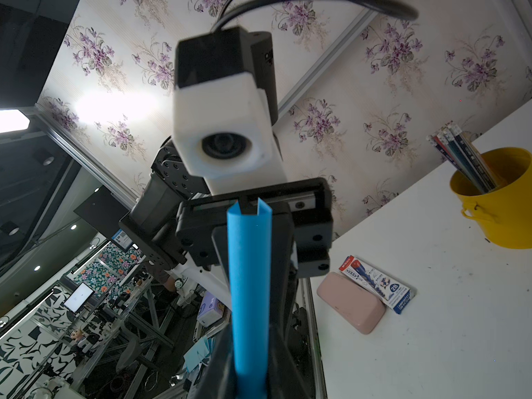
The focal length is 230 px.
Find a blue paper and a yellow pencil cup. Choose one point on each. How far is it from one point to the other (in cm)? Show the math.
Blue paper: pixel (254, 319), depth ~ 6.5 cm
Yellow pencil cup: pixel (512, 212), depth ~ 32.3 cm
Gap across the image ~ 37.2 cm
Depth gap = 32.3 - 6.5 = 25.8 cm
Straight-line distance = sqrt(gap across the image**2 + depth gap**2) = sqrt(37.2**2 + 25.8**2) = 45.3 cm
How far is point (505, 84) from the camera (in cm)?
55.3
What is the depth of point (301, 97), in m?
0.624
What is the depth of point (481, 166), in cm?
35.4
